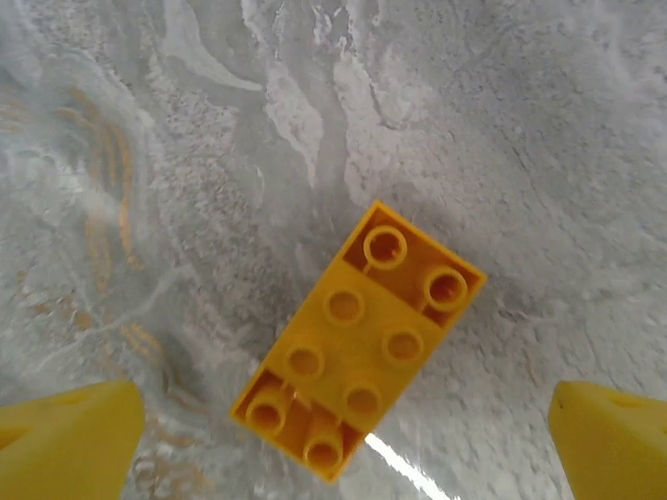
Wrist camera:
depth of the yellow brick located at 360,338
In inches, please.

Approximately 3.7 inches.

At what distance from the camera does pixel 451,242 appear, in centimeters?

Approximately 11.2 centimeters.

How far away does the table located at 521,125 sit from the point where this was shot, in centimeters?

Approximately 10.8 centimeters.

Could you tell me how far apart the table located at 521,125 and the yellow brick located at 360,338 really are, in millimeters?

Approximately 70 millimeters.

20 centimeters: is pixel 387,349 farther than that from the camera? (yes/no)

No.

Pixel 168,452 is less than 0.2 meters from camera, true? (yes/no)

Yes.

